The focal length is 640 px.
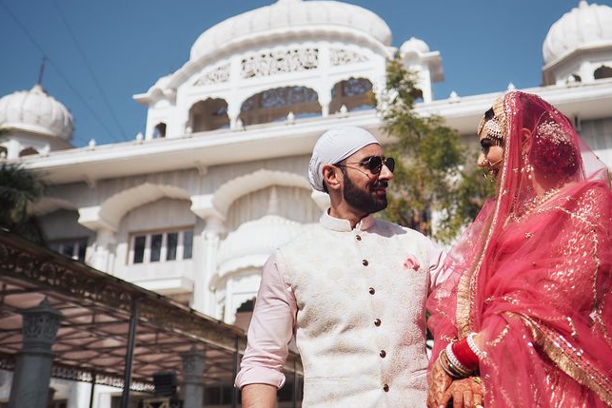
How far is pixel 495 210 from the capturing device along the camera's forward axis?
1882 mm

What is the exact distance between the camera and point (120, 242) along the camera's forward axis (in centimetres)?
1933

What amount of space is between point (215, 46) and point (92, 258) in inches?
291

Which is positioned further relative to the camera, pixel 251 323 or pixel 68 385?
pixel 68 385

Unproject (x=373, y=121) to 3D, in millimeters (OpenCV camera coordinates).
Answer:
(1724, -2110, 16164)

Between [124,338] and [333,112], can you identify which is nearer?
[124,338]

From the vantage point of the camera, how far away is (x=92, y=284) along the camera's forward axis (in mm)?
7620

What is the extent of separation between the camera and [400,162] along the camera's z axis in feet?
35.6

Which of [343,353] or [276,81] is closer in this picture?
[343,353]

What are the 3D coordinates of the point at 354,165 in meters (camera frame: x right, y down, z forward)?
(0.16, -0.13, 2.06)

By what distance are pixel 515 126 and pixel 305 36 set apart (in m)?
17.9

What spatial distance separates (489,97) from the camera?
1546 cm

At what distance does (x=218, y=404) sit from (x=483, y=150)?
18.0 metres

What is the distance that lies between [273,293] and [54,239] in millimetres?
19475

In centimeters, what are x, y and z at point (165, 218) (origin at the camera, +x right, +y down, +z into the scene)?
(-406, 40, 1909)

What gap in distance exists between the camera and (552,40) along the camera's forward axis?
19.8m

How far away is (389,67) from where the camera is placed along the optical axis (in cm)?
1114

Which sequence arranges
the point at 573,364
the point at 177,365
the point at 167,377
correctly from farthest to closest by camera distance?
the point at 177,365 → the point at 167,377 → the point at 573,364

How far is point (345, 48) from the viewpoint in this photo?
744 inches

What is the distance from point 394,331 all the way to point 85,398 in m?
18.2

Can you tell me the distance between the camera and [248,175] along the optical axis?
697 inches

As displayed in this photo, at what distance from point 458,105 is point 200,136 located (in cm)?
692

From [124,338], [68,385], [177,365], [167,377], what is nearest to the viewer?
[167,377]
